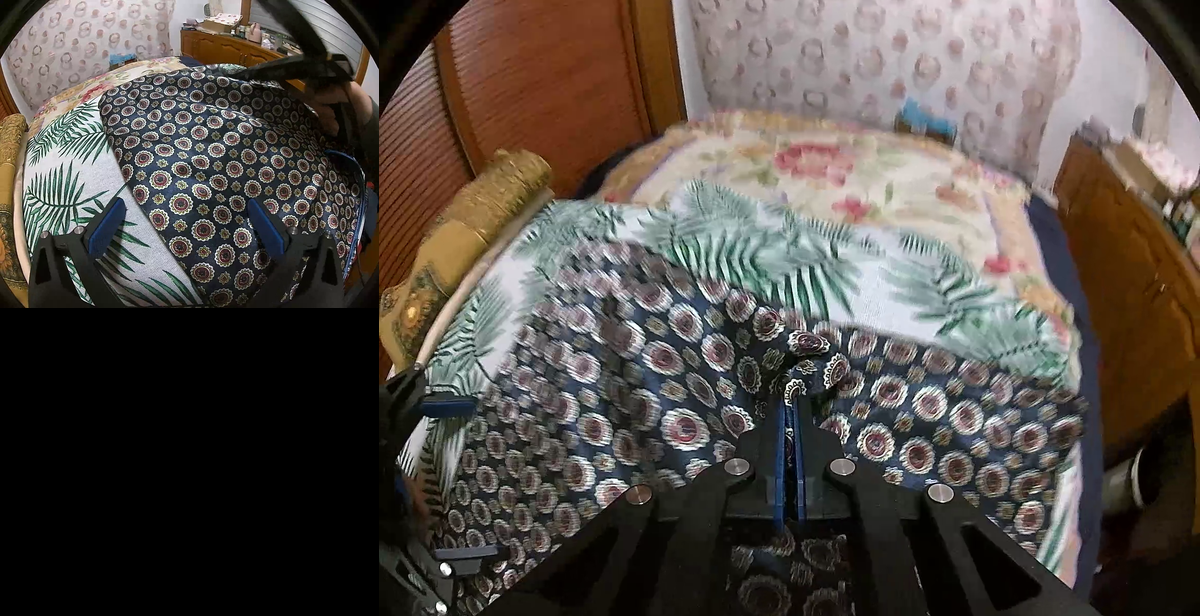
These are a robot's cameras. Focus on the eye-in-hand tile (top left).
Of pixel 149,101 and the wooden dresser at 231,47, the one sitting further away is the wooden dresser at 231,47.
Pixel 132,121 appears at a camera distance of 160 millimetres.
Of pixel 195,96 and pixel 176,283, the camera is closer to pixel 176,283.
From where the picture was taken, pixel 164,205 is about 109 millimetres away.
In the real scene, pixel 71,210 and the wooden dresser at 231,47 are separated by 1684 millimetres, point to point.
